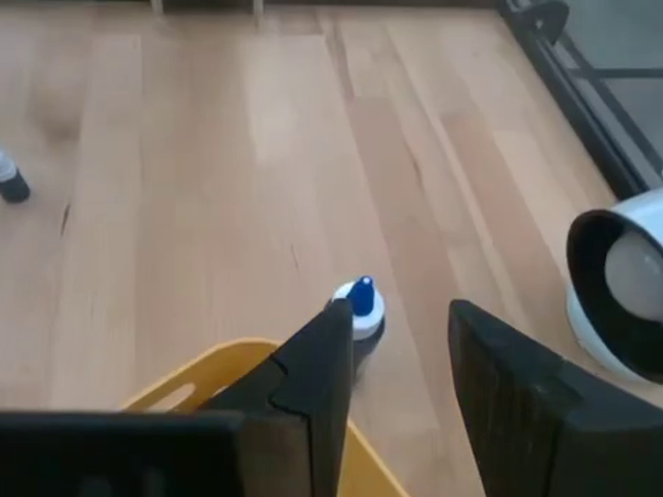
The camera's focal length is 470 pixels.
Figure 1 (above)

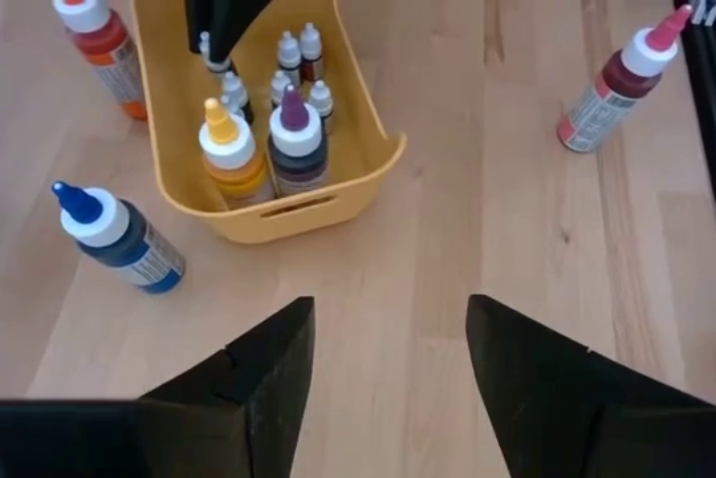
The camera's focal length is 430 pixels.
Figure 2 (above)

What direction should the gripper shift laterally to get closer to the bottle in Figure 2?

right

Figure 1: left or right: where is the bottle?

left

